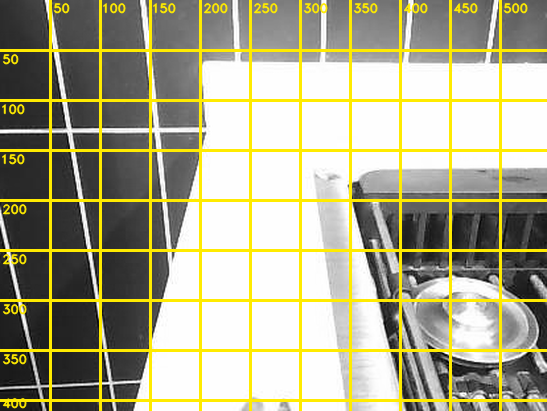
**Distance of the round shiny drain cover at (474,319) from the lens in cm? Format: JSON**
{"result_cm": 37.8}

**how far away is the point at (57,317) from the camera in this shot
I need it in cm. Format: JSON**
{"result_cm": 67.0}

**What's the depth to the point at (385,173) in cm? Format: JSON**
{"result_cm": 44.5}

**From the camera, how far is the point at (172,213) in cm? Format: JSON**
{"result_cm": 61.2}

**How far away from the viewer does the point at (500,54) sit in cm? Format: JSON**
{"result_cm": 53.8}

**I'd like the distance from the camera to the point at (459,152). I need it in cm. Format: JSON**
{"result_cm": 49.7}

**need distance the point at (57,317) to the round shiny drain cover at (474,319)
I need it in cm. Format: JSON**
{"result_cm": 46.3}

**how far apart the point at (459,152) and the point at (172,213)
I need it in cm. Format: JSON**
{"result_cm": 28.7}

